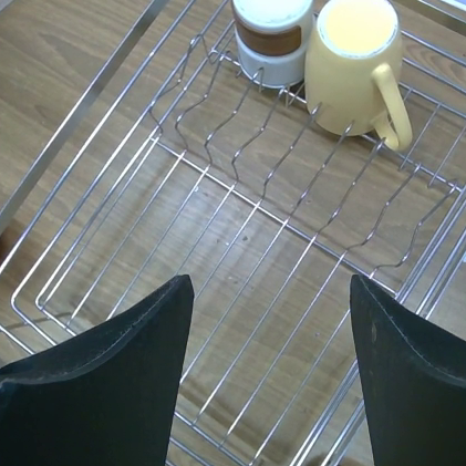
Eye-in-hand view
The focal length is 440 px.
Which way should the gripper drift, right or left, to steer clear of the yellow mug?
left
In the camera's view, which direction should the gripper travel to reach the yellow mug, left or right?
right
